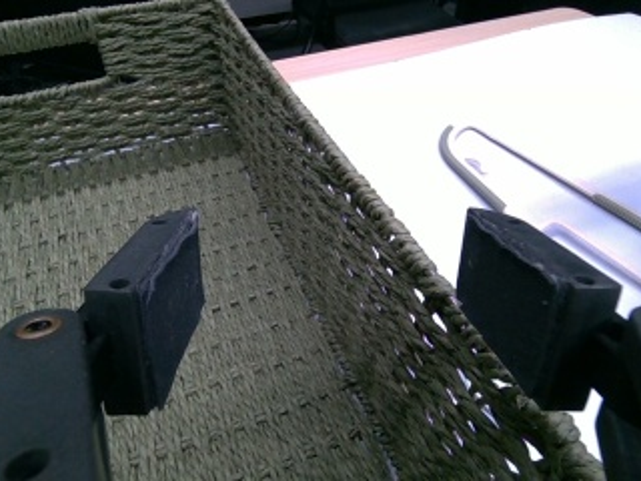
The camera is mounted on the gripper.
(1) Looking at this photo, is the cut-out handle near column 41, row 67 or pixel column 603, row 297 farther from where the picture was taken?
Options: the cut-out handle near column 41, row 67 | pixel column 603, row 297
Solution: the cut-out handle near column 41, row 67
